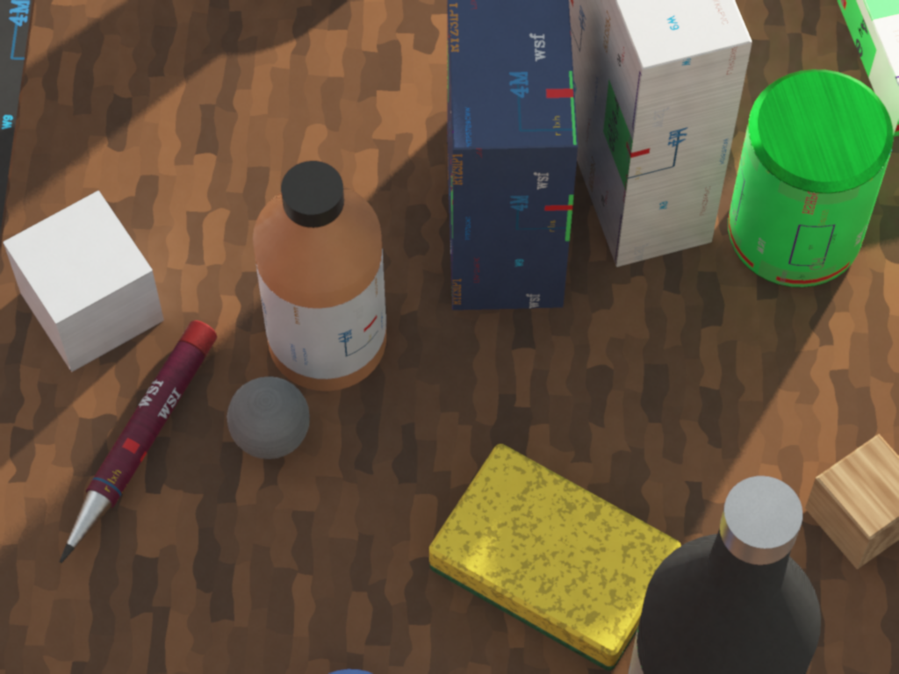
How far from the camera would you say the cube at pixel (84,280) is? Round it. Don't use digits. Four feet
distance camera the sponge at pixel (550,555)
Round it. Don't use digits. Four feet
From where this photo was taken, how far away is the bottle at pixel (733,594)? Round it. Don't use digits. Three feet
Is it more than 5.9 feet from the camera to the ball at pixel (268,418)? No
